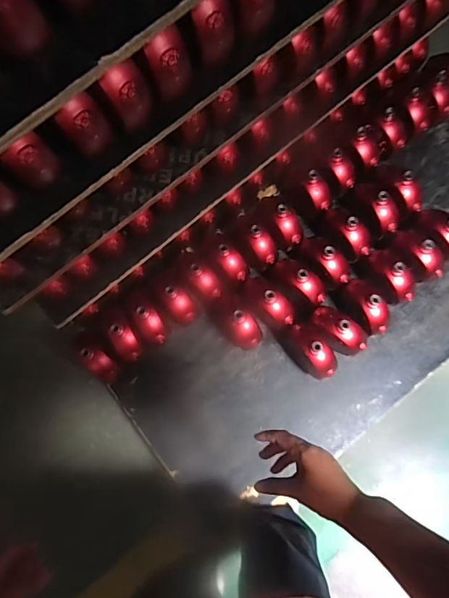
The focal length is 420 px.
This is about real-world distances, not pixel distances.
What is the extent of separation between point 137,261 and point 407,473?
34.33 inches

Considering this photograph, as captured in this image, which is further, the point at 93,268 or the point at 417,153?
the point at 417,153

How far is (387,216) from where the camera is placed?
0.985 metres

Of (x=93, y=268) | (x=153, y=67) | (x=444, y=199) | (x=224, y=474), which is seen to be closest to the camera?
(x=153, y=67)

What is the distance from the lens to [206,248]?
1099 millimetres

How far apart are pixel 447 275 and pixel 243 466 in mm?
695

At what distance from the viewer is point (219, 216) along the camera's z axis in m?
1.163

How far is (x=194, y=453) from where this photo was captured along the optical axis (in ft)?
3.412

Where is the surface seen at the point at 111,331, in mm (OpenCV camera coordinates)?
(-251, 72, 947)

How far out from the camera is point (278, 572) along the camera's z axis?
72.5 centimetres

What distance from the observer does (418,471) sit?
1.105 meters

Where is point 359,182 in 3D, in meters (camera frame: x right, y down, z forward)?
(0.333, -0.286, 1.046)

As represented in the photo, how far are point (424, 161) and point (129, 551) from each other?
1.292 m

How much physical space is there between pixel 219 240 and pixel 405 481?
31.03 inches

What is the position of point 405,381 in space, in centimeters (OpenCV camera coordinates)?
(43.3, 19.7, 101.7)

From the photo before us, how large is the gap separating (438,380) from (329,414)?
0.358 metres

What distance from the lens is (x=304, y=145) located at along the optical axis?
105.3 centimetres

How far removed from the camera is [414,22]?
0.911 m

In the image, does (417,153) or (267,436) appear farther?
(417,153)

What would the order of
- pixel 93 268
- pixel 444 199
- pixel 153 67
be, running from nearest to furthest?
1. pixel 153 67
2. pixel 93 268
3. pixel 444 199

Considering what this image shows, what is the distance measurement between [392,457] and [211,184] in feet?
2.733

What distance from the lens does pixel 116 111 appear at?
1.744ft
